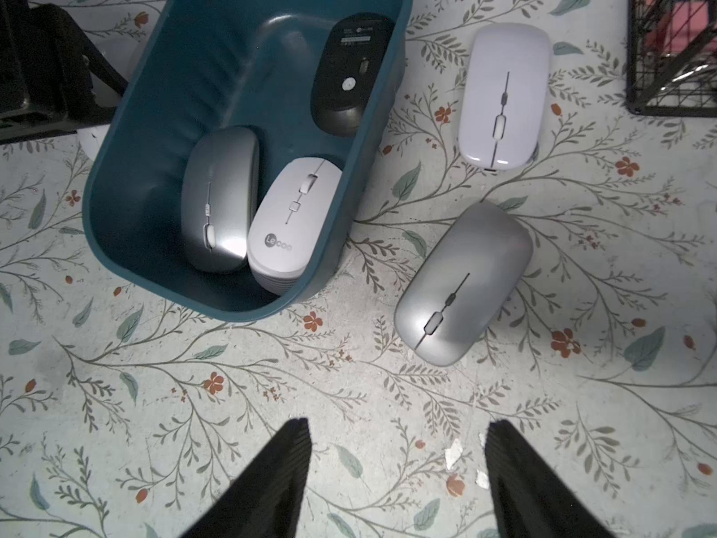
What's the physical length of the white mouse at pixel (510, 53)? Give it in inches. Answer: I'd say 4.2 in.
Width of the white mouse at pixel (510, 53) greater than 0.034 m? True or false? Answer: True
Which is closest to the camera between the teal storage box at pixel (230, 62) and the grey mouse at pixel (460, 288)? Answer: The grey mouse is nearer.
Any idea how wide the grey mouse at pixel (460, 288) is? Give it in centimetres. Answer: roughly 5.6 cm
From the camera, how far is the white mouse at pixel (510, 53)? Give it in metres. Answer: Roughly 0.217 m.
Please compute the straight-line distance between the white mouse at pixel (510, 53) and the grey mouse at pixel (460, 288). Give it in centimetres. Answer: Roughly 16.3 cm.
